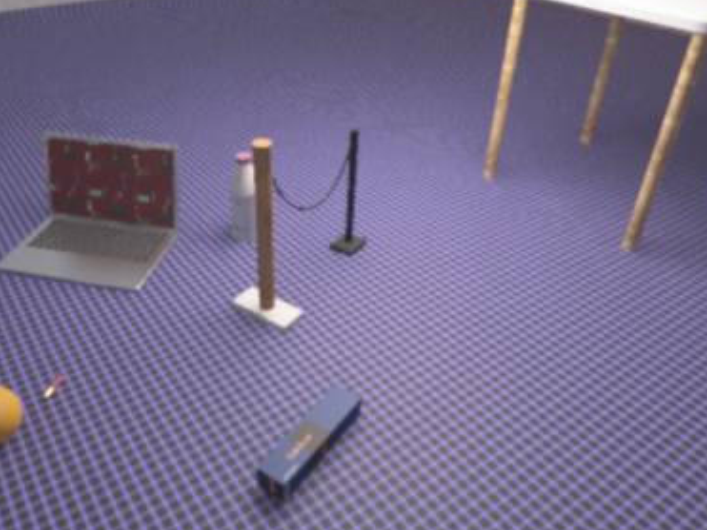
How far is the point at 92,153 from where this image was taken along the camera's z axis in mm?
1273

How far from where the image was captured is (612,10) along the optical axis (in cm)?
121.0

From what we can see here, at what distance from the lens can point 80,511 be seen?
78.8cm

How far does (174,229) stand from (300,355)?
1.459 ft

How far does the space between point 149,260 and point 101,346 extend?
23.7 cm

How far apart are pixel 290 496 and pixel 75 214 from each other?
824mm

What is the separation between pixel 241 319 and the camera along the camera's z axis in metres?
1.112

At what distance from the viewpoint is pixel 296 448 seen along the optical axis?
84.7cm

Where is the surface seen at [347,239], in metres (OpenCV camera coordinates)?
(-0.016, -0.052, 1.298)

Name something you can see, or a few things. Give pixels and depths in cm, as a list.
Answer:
- laptop [101, 214]: 131.6 cm
- box [307, 443]: 85.6 cm
- bottle [242, 199]: 125.5 cm

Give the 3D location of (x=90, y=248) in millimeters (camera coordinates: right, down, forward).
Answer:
(-531, -32, 1244)

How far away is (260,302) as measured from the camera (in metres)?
1.107

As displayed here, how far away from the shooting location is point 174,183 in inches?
50.04

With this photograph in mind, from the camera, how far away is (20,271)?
3.840ft
